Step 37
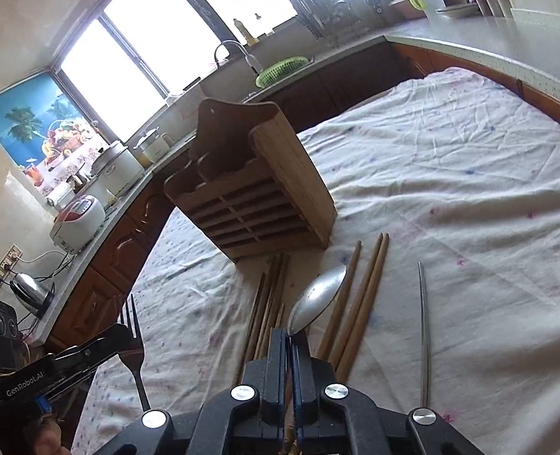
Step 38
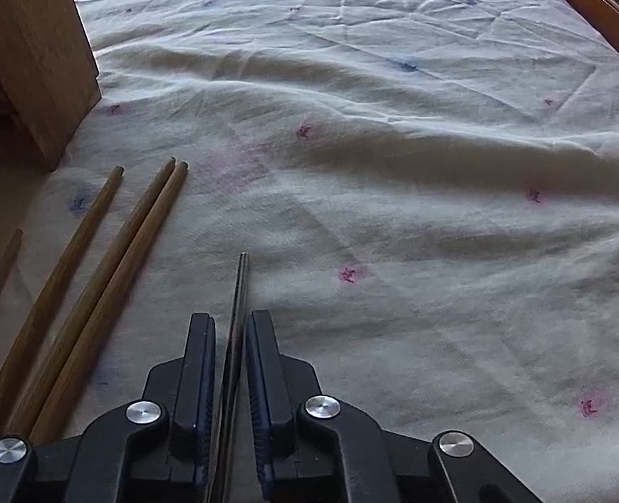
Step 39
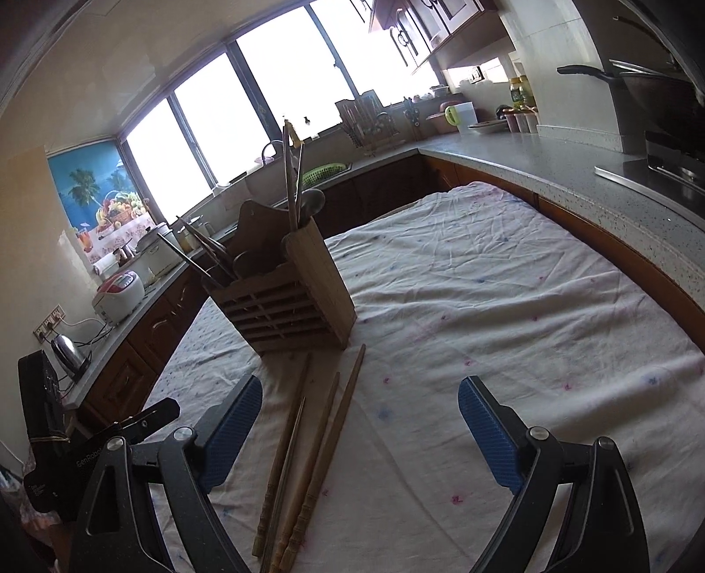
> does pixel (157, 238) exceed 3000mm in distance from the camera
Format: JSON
{"value": false}
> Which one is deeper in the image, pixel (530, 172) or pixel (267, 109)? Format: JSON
{"value": "pixel (267, 109)"}
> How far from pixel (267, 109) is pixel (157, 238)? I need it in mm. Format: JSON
{"value_mm": 1203}
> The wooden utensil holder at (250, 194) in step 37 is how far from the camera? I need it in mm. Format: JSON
{"value_mm": 272}
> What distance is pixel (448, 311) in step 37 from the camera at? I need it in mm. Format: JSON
{"value_mm": 168}
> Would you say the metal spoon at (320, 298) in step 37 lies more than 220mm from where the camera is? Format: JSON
{"value": false}
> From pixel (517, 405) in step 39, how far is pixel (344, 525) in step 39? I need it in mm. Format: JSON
{"value_mm": 152}
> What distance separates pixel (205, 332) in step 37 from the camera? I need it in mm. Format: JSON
{"value_mm": 298}
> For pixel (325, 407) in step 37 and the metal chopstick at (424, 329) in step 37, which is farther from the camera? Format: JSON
{"value": "metal chopstick at (424, 329) in step 37"}
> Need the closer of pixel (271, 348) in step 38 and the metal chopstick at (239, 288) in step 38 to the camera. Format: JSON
{"value": "pixel (271, 348) in step 38"}
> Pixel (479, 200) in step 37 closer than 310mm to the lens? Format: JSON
{"value": true}
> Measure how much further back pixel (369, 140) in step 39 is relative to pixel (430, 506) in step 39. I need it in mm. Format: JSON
{"value_mm": 1277}
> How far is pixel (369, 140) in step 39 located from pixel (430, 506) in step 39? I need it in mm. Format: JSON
{"value_mm": 1681}
